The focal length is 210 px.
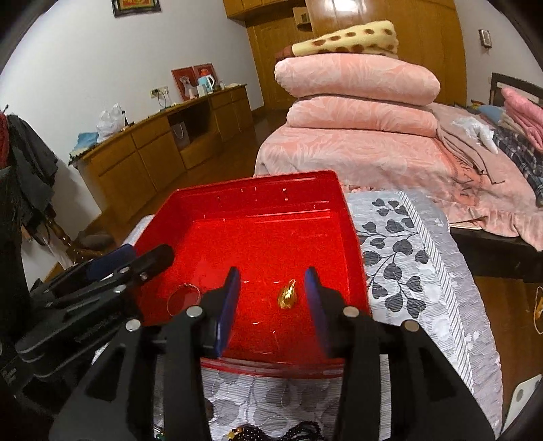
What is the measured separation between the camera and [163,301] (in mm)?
225

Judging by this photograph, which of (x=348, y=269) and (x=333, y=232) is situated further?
(x=333, y=232)

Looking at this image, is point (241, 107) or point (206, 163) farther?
point (241, 107)

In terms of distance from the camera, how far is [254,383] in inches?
5.65

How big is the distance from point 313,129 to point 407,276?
707 millimetres

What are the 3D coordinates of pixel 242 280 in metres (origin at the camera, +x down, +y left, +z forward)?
(0.067, 0.035, 0.236)

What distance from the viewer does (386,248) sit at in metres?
0.23

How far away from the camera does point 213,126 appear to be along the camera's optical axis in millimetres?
2007

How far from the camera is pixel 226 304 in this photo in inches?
3.44

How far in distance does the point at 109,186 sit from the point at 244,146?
137.8 centimetres

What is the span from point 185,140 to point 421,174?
184.4 cm

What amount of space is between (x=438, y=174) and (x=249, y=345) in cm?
65.4

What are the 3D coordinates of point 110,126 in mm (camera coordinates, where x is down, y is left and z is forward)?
(-714, 1198, 1064)

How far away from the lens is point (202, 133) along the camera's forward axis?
1991mm

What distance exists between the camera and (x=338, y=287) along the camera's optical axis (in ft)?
0.67

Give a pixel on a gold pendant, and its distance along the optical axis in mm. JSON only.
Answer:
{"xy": [287, 294], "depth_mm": 195}

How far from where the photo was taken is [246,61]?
2.82m

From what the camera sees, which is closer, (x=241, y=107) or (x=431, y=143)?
(x=431, y=143)
